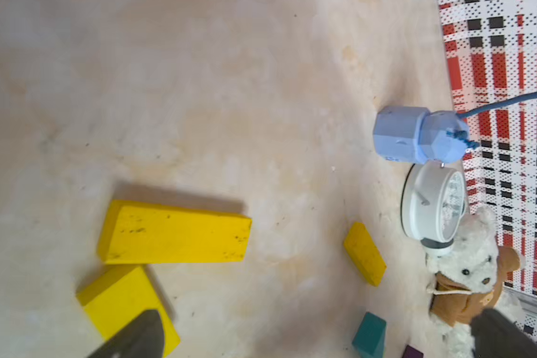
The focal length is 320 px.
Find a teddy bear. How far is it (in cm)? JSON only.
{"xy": [471, 269], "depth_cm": 52.3}
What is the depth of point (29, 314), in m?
0.153
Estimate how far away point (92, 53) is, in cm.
16.1
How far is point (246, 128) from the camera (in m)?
0.238
